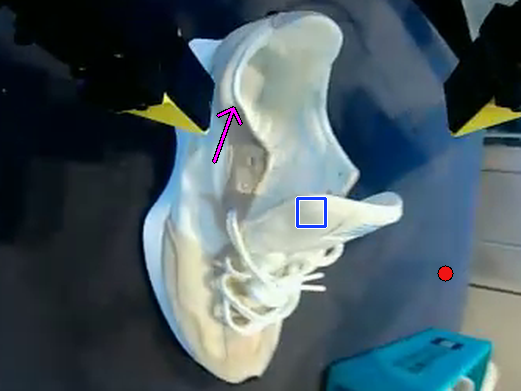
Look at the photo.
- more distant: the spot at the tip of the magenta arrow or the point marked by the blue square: The spot at the tip of the magenta arrow.
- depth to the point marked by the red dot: 0.61 metres.
